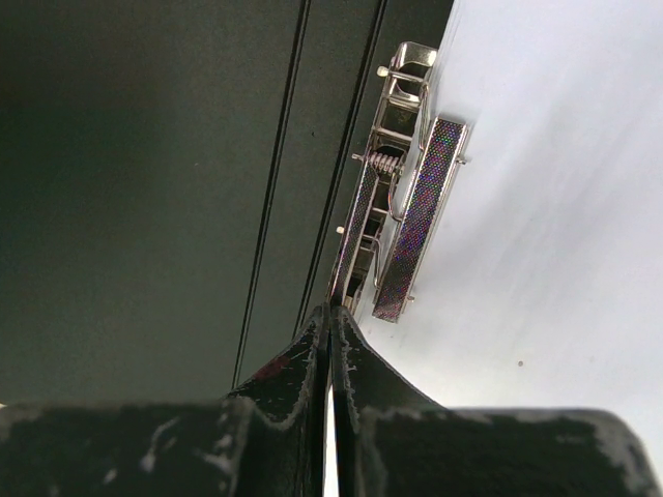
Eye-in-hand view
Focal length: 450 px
how far away is point (218, 50) from the camera in this shot
=> 0.130 m.
What distance is point (334, 281) from the camera at?
=> 0.154 m.
what depth is point (60, 333) at
=> 0.195 m.
Relative to the camera, is point (372, 108) nearer than point (415, 337)? Yes or no?
=> Yes.
What's the distance from my viewpoint to point (104, 340)?
=> 0.191 m.
From this vantage point, how far off is point (66, 250)?
=> 0.174 m.
